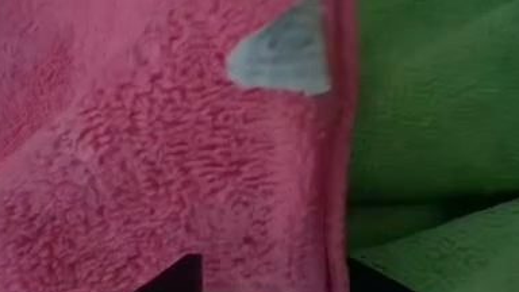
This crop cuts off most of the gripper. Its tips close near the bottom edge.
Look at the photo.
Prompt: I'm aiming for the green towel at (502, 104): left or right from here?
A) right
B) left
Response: A

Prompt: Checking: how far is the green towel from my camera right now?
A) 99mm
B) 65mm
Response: A

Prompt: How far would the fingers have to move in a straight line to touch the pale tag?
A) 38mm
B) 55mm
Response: B

